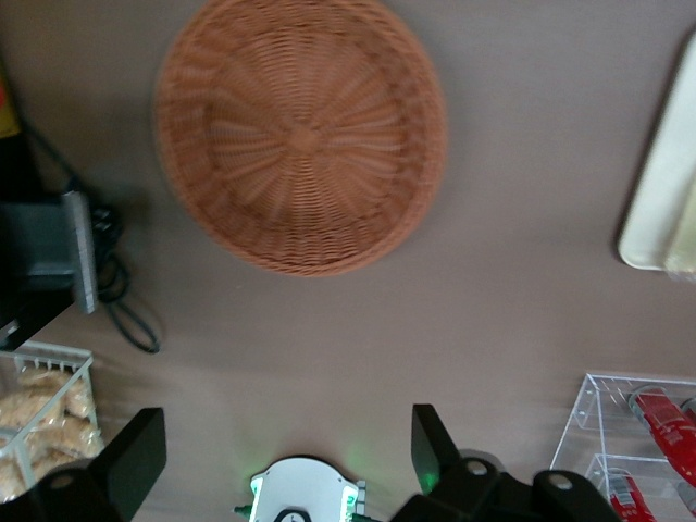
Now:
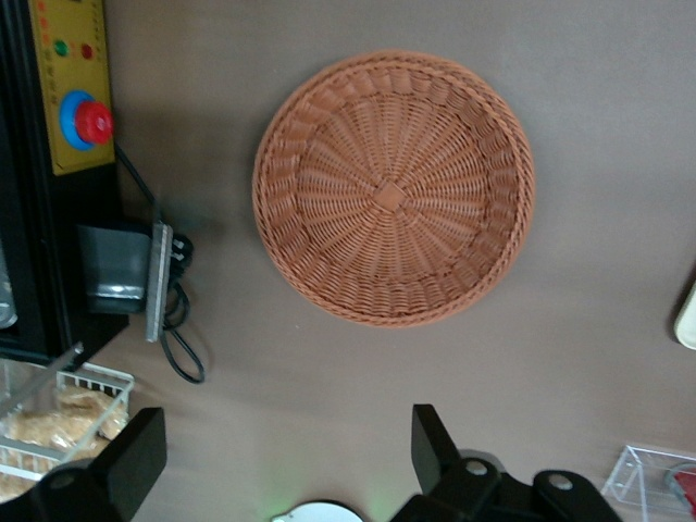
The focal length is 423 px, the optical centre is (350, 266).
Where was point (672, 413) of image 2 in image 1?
[627, 337]
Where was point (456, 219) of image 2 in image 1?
[375, 156]
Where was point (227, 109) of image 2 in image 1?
[124, 65]
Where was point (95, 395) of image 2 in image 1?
[55, 374]
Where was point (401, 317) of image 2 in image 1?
[332, 263]
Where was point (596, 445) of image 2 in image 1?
[555, 376]
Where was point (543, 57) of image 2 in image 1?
out of view
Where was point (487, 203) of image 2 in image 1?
[404, 136]
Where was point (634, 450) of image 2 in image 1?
[593, 378]
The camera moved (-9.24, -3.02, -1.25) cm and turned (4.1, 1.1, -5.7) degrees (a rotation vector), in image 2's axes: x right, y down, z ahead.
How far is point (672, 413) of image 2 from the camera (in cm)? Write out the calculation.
Same point in image 1: (627, 337)
Lens distortion: small
Corrected for the turn = (627, 337) rotated by (-4.1, -1.1, 5.7) degrees = (610, 395)
Parallax in x = 610 - 672 = -62 px
Pixels from centre = 610 - 350 = 260 px
Depth = (focal length * move right - pixels from centre * move ahead) / parallax = (423 * (-9.24) - 260 * (-1.25)) / (-62) = (-3908.52 - (-325)) / (-62) = -3583.52 / (-62) = 57.8 cm
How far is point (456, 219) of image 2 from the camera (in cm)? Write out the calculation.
Same point in image 1: (375, 156)
Lens distortion: small
Corrected for the turn = (375, 156) rotated by (-4.1, -1.1, 5.7) degrees = (376, 190)
Parallax in x = 376 - 456 = -80 px
Pixels from centre = 376 - 350 = 26 px
Depth = (focal length * move right - pixels from centre * move ahead) / parallax = (423 * (-9.24) - 26 * (-1.25)) / (-80) = (-3908.52 - (-32.5)) / (-80) = -3876.02 / (-80) = 48.5 cm
